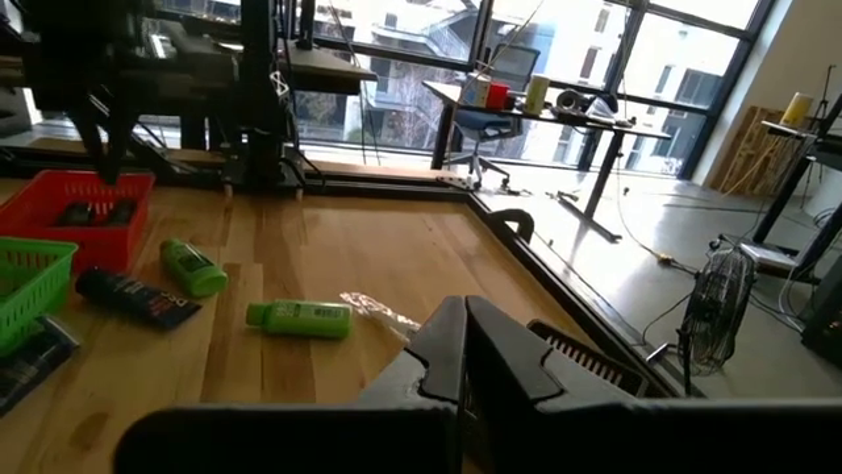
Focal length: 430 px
Input: Quick check: width of the green bottle seen at [200, 277]? [cm]
Output: Around 3.6 cm across.
Input: I'd like the distance from the camera to the green bottle seen at [200, 277]. [cm]
Output: I'd estimate 42.4 cm.
